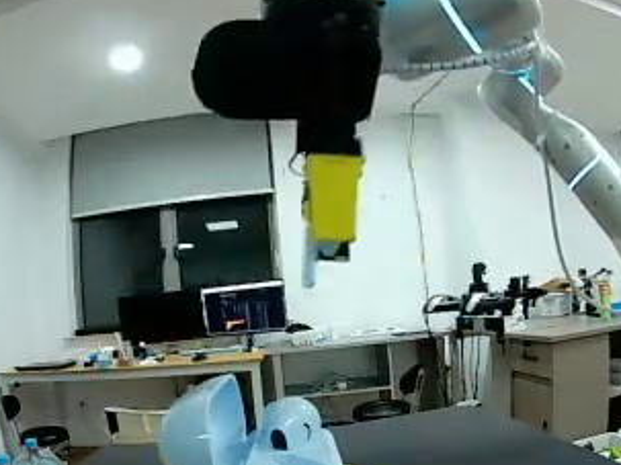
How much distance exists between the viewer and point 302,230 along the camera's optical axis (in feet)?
10.003

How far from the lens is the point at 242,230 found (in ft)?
10.218

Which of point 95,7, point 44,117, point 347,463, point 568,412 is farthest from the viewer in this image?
point 44,117

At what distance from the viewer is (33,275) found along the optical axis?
8.805 feet

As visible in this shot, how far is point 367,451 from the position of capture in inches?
20.89

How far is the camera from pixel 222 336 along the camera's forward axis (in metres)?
2.660

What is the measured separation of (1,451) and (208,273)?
1894 mm

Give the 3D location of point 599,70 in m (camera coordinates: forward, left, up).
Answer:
(2.509, -2.107, 1.293)

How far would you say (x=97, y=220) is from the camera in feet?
10.004

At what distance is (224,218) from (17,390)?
6.377 ft

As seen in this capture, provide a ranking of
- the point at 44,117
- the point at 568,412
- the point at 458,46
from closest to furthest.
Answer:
the point at 458,46
the point at 568,412
the point at 44,117

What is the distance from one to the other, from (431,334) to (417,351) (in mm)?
238

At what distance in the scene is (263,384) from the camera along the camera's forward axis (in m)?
2.449

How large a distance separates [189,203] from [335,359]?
5.055 feet

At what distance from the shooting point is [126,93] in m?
2.590

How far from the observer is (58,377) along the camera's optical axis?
196.9cm

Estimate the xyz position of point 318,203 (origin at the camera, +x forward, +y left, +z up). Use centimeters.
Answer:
(19.8, -0.4, 1.3)

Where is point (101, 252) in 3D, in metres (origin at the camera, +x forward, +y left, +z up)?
(3.001, 1.575, -0.111)

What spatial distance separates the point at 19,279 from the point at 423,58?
9.864ft

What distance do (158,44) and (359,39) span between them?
229.8 cm

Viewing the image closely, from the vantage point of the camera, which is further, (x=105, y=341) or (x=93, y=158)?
(x=93, y=158)

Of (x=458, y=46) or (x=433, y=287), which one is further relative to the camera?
(x=433, y=287)

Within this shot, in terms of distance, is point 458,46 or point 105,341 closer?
point 458,46
